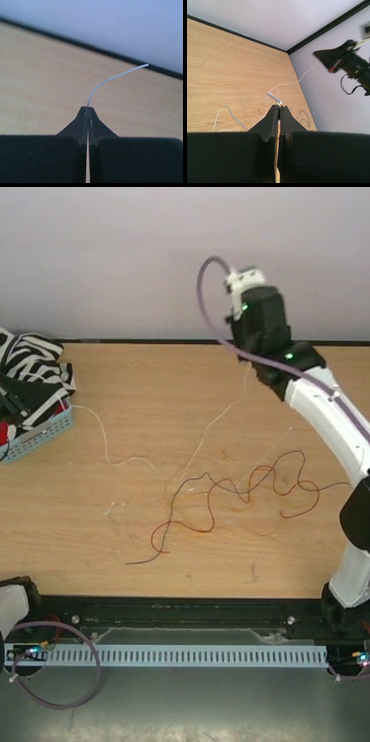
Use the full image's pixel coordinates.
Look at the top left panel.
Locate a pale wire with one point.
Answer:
[111,78]

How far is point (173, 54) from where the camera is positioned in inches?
19.07

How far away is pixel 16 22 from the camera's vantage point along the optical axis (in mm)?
469

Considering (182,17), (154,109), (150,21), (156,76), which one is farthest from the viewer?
(156,76)

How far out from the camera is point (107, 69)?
48.6cm

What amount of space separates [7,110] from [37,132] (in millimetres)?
96

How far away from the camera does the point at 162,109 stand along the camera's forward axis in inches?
19.40

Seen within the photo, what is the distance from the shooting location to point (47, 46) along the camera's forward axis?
46.1 cm

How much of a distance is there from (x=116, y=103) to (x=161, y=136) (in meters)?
0.175

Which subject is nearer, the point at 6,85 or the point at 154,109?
the point at 6,85

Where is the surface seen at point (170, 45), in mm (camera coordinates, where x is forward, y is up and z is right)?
(447, 138, 239)

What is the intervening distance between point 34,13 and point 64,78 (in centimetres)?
21.5

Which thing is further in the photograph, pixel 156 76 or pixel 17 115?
pixel 156 76

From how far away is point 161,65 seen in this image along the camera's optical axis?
55.6 centimetres

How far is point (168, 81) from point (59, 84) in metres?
0.380

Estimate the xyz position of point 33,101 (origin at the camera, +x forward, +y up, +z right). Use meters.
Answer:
(0.409, -0.028, -0.158)

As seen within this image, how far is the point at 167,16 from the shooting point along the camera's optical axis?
0.357 m

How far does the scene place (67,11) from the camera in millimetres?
413
